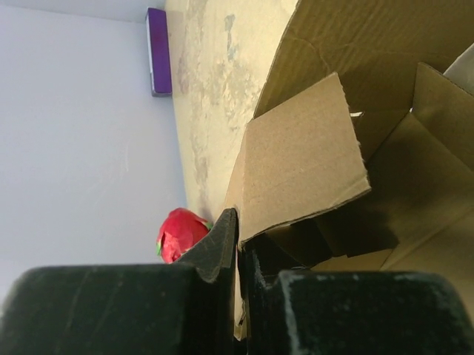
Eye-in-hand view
### The gripper needs to line up with the box at pixel (298, 169); what side-to-side move does that take, in centimetres?
right: 2.0

